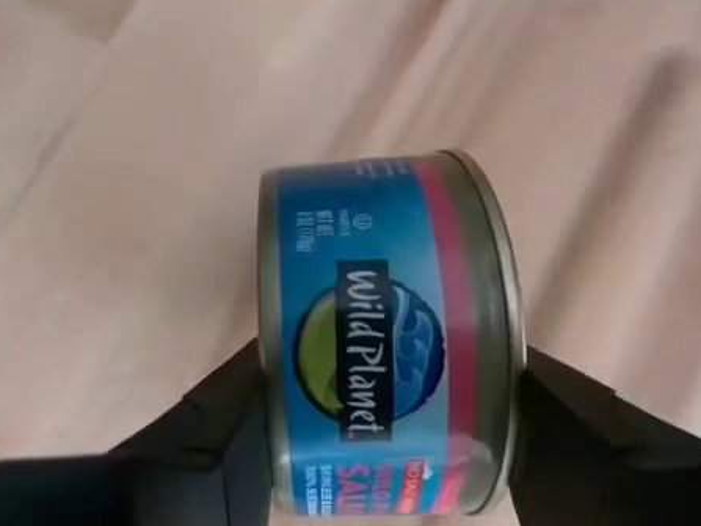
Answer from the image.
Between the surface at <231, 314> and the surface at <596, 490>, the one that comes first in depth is the surface at <596, 490>.
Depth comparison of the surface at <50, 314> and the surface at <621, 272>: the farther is the surface at <621, 272>.
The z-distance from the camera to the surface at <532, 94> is 20.9 centimeters.
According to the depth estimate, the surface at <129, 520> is 3.9 centimeters from the camera.
